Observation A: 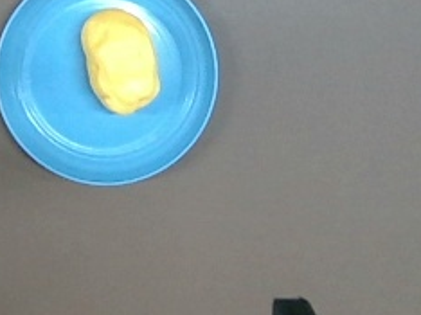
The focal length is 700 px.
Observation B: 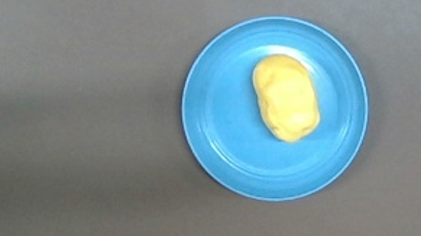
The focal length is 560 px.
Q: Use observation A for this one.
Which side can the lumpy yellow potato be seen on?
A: left
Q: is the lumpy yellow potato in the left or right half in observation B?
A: right
